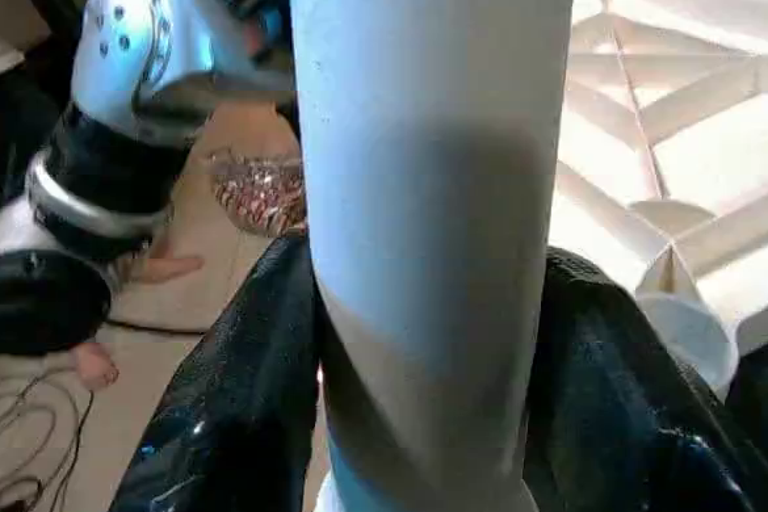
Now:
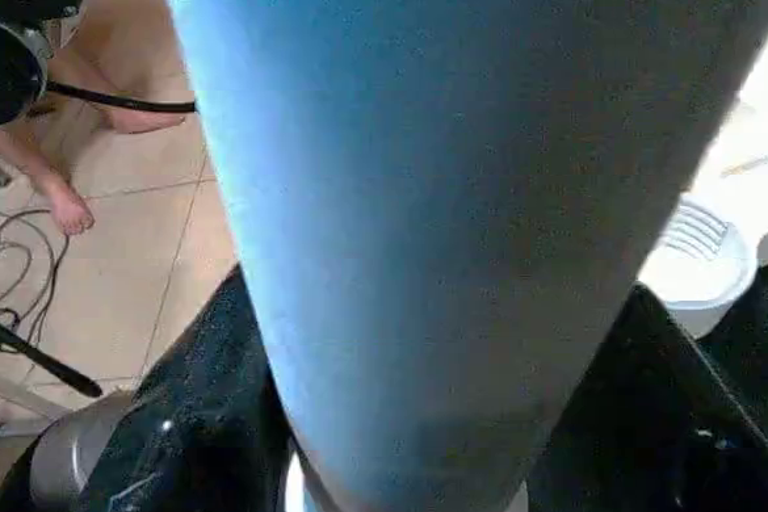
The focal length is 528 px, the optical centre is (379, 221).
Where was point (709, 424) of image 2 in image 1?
on the gripper
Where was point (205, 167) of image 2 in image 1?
hidden
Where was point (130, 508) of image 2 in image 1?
on the gripper
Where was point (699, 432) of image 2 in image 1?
on the gripper
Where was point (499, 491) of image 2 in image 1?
on the gripper
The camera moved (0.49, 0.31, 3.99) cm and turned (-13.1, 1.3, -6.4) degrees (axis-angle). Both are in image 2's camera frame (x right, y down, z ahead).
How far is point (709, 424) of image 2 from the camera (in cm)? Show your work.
Same point in image 1: it moves with the camera, so can't triangulate
Depth ≈ 6.1 cm
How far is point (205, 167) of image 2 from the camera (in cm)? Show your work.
Same point in image 1: hidden, so can't triangulate
Depth ≈ 148.2 cm
